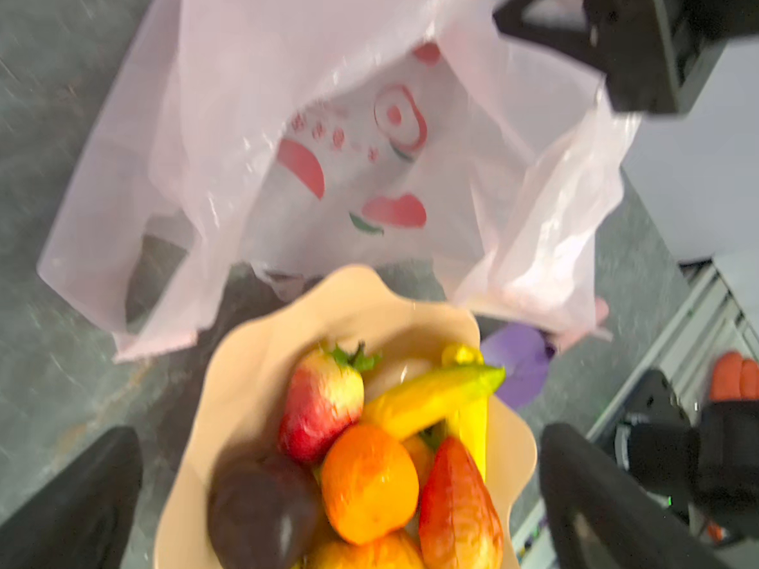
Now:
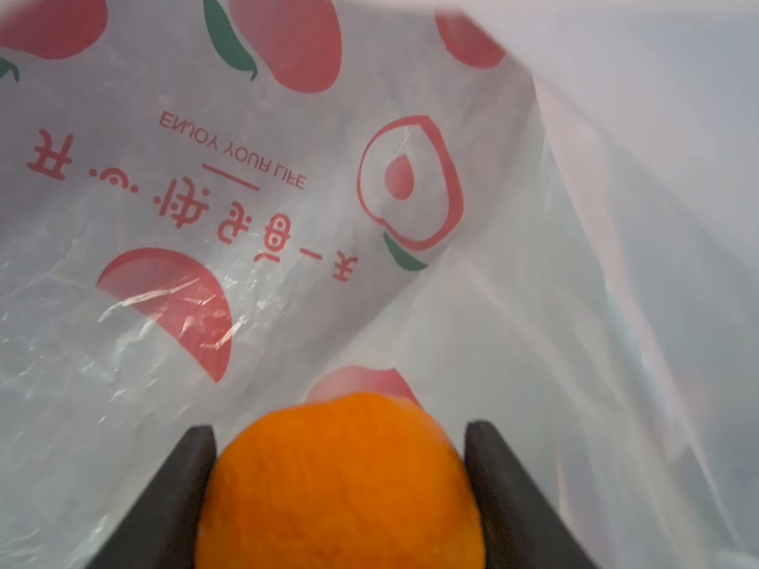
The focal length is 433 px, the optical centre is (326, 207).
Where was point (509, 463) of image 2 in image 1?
on the gripper
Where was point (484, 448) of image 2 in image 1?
on the gripper
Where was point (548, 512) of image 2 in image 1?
on the gripper
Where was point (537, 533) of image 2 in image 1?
on the gripper
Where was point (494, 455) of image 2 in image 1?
on the gripper
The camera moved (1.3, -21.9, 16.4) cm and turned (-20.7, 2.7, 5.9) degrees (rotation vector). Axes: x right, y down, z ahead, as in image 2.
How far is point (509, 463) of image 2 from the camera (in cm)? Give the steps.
Same point in image 1: it moves with the camera, so can't triangulate
Estimated depth ~ 8.0 cm
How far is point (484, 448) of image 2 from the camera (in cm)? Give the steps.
Same point in image 1: it moves with the camera, so can't triangulate
Estimated depth ~ 8.4 cm
